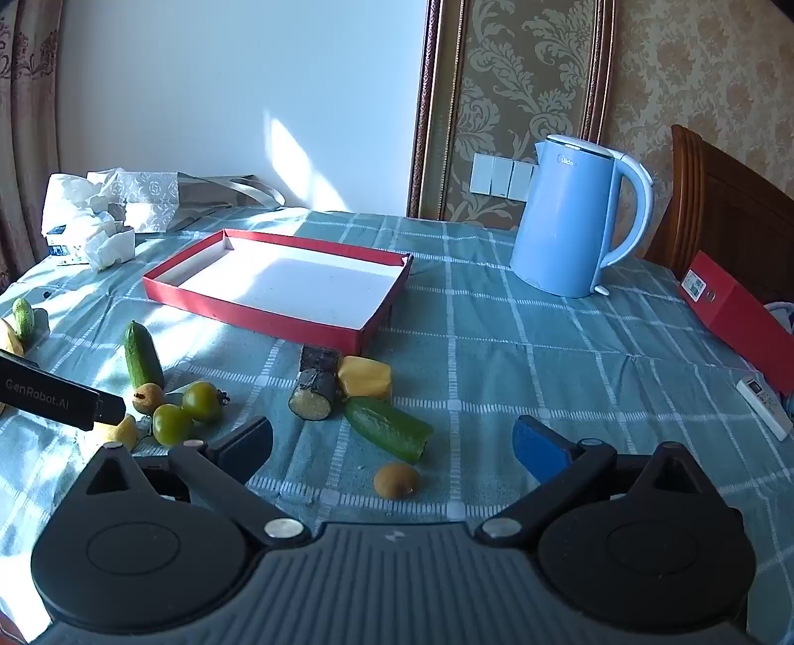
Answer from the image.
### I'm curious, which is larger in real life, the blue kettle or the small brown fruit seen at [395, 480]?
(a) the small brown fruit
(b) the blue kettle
b

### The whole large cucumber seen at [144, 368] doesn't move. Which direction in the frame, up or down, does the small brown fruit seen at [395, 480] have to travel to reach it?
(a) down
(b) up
b

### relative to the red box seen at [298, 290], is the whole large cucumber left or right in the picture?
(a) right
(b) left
b

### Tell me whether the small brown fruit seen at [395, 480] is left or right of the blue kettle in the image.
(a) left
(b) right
a

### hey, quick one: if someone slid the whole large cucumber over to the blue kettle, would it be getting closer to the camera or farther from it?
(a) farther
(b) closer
a

